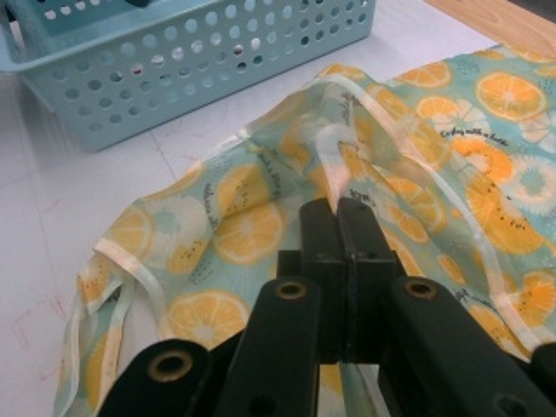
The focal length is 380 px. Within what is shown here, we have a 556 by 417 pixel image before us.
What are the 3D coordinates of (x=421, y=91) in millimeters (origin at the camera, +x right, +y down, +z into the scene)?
(111, -91, 286)

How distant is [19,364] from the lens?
20.9cm

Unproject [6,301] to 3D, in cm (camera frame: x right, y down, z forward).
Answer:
(-16.1, 5.5, 23.2)

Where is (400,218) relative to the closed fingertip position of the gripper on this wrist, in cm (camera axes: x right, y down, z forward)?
(4.9, -0.1, 8.1)

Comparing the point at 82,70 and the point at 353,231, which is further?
the point at 82,70

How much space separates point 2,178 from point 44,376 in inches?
6.44

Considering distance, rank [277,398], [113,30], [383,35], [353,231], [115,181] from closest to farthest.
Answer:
[277,398], [353,231], [115,181], [383,35], [113,30]

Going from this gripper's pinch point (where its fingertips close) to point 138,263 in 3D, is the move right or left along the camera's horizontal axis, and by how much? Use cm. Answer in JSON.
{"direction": "left", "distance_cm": 8.8}

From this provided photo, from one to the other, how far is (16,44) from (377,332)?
1.016 feet

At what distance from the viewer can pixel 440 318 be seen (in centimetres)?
6.3

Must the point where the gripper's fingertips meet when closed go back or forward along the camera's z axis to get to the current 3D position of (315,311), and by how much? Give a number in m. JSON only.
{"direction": "back", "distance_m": 0.045}

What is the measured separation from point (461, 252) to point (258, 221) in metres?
0.119

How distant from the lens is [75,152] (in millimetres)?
299

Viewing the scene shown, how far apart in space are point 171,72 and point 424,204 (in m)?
0.198

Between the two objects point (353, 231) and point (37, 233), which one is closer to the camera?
point (353, 231)

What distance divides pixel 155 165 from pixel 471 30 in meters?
0.307

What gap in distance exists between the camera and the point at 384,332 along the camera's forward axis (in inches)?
3.03

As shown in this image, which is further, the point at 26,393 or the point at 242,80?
the point at 242,80

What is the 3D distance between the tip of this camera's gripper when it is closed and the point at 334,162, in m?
0.046

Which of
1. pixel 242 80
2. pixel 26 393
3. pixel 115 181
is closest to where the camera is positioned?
pixel 26 393

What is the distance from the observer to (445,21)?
35.0cm

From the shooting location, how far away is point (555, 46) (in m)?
0.341

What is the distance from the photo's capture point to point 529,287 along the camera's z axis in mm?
192

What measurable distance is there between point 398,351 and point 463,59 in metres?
0.304

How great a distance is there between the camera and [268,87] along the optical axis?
31.9 centimetres

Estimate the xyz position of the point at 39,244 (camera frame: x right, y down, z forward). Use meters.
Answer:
(-0.155, 0.023, 0.253)

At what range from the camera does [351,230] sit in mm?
94
